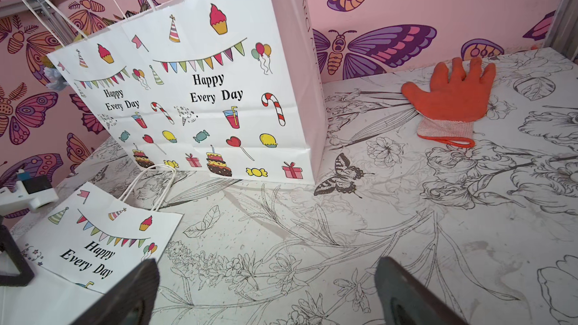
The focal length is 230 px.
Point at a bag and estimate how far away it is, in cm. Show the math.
Location: (196, 79)
Opposite edges: (171, 1), (244, 179)
Span in pixels = sqrt((244 - 171)^2 + (179 - 1)^2) = 192 px
Physical span: about 26.8 cm
Depth = focal length * physical span / span in pixels = 230 * 26.8 / 192 = 32.1 cm
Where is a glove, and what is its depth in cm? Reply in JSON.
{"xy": [452, 106], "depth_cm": 37.1}
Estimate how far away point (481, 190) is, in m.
0.272
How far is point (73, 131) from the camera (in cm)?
73.7
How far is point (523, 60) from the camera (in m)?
0.407
